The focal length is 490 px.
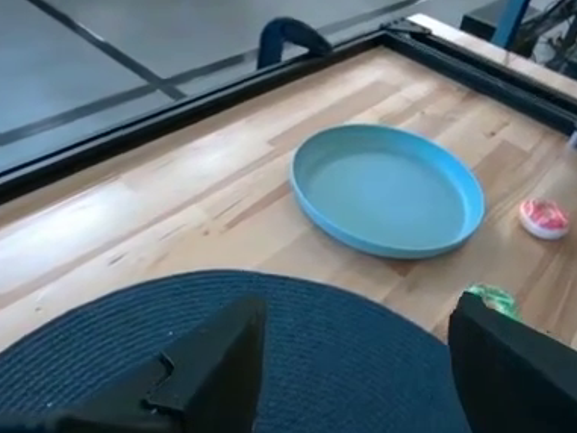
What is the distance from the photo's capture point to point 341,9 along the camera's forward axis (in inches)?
138.99

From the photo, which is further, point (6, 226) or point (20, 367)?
point (6, 226)

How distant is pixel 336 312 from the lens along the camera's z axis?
14.53 inches

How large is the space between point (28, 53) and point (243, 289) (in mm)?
2657

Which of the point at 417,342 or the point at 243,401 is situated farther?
the point at 417,342

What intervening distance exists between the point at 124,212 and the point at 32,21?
2915 millimetres

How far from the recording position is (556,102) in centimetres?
67.6

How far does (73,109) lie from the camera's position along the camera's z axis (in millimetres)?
2234

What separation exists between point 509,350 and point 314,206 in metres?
0.354

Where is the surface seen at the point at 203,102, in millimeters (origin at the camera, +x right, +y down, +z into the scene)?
(-91, -123, 542)

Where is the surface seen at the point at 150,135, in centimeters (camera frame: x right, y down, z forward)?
(-13.6, -8.0, 50.1)

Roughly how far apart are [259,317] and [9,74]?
2.717 metres

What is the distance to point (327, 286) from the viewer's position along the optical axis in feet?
1.269

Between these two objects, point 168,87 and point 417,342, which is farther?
point 168,87

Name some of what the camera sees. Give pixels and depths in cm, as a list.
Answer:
- black mat (285, 353): 34.0 cm

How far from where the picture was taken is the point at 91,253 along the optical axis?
389 millimetres

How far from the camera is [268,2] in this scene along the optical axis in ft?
11.301

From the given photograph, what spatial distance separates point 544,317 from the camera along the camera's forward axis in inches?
15.33
